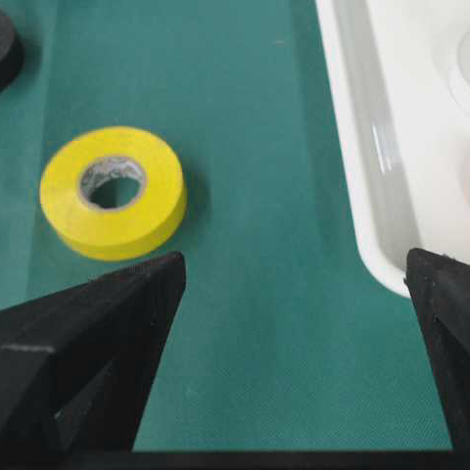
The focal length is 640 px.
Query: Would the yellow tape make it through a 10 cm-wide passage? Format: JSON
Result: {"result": true}
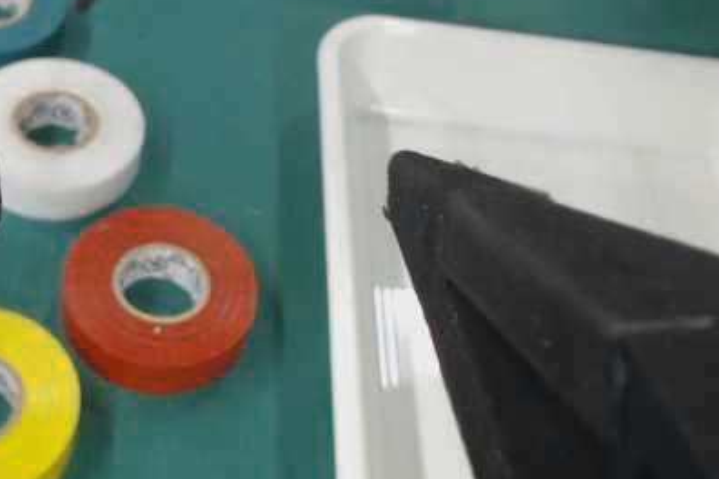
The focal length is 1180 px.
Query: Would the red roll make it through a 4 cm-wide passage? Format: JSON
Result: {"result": false}
